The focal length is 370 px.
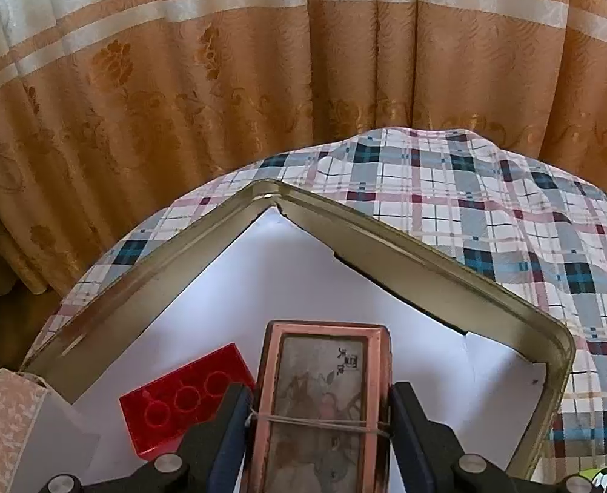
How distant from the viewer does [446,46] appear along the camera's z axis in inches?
15.07

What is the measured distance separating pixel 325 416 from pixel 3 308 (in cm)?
141.3

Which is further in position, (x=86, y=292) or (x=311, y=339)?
(x=86, y=292)

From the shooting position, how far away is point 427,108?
44.6 cm

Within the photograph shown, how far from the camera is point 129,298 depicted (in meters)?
0.184

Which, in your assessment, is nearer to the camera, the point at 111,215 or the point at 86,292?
the point at 86,292

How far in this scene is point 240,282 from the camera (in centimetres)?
21.4

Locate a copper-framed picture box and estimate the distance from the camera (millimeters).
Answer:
(319, 424), 98 millimeters

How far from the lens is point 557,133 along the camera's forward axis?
435 millimetres

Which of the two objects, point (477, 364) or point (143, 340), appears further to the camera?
point (143, 340)

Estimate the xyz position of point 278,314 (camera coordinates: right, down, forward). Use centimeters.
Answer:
(-1.3, 3.7, 20.1)

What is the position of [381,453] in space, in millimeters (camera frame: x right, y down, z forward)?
(22, 59, 93)

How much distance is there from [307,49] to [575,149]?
407 mm

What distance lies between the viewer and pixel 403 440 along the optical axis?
0.286 feet

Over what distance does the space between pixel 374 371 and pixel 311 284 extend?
0.353 feet

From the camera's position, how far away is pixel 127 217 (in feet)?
2.223

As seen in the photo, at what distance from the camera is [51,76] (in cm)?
49.7

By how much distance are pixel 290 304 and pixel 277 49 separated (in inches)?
15.19
